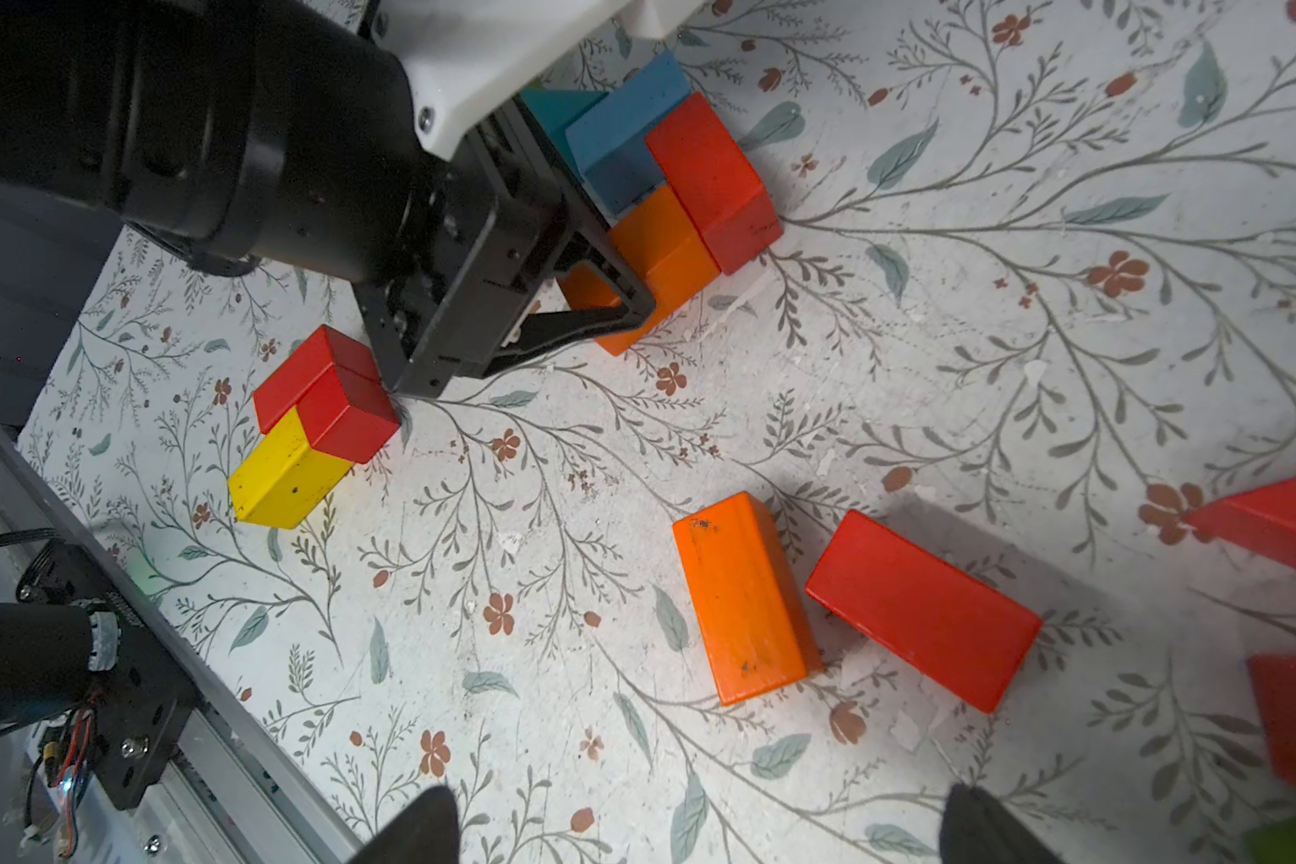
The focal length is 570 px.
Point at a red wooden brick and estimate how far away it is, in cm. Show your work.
Pixel: (950, 625)
Edges: (895, 654), (950, 564)
Size in the image = √((950 − 895)² + (654 − 564)²) = 105 px
Actual size ≈ 2.9 cm
Distance from the camera = focal length × actual size ÷ size in the image = 570 × 2.9 ÷ 105 = 15.7 cm
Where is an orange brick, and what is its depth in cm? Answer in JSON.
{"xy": [736, 568], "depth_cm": 18.6}
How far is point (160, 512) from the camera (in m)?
0.368
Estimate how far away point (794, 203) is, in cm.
24.1
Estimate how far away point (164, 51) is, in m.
0.113
